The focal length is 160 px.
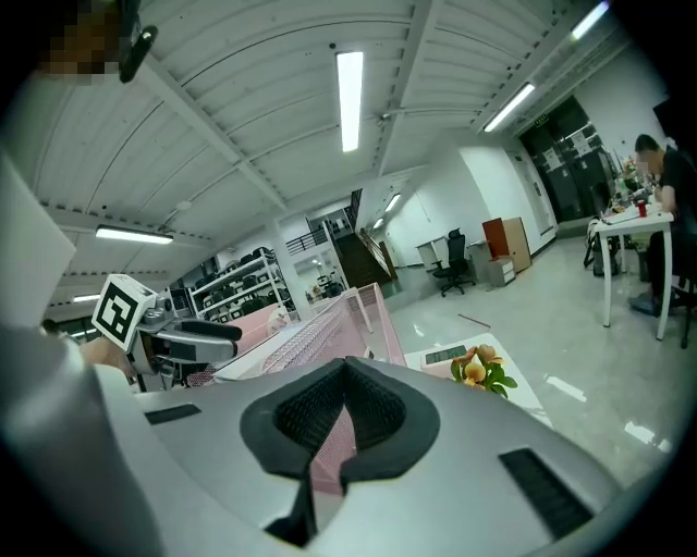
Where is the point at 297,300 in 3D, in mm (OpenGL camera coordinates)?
(-972, -482, -3034)

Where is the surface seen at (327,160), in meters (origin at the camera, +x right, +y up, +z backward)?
(-0.349, 1.865, -2.331)

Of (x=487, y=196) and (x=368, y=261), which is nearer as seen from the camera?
(x=487, y=196)

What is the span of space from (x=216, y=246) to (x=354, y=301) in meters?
3.981

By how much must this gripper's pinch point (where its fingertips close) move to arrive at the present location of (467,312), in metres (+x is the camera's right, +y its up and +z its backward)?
(1.606, -0.449, -1.798)

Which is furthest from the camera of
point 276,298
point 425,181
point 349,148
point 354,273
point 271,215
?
point 354,273

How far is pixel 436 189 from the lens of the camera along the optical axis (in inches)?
125.91

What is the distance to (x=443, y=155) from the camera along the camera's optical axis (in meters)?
2.502

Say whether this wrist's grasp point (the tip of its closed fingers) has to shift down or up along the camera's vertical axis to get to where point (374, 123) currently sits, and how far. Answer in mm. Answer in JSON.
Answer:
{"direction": "up", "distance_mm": 2184}

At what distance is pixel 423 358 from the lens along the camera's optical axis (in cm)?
39.1

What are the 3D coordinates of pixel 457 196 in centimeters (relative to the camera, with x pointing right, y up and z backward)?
(213.1, 155.1, -268.8)

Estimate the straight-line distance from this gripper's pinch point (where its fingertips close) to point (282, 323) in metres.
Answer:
0.418

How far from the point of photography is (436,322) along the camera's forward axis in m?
2.079

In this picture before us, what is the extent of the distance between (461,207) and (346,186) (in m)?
2.311

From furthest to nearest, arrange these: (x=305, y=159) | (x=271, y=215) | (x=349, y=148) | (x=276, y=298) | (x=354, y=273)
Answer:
(x=354, y=273)
(x=271, y=215)
(x=276, y=298)
(x=305, y=159)
(x=349, y=148)

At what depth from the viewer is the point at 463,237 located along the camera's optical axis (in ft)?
8.290

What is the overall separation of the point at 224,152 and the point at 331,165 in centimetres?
175.2

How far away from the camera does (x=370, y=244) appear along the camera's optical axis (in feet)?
18.487

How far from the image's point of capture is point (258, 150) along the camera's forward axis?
1.595 m

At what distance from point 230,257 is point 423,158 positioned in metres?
6.281

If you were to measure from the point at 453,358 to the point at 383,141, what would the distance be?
2946mm

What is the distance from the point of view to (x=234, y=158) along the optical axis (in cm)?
133.5

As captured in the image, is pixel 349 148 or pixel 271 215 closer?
pixel 349 148

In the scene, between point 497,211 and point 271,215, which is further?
point 271,215

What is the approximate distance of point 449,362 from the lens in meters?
0.337

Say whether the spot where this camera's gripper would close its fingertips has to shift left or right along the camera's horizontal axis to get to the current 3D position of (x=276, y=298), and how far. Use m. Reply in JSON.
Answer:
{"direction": "left", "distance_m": 1.245}

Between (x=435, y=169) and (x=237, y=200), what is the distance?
3.879 m
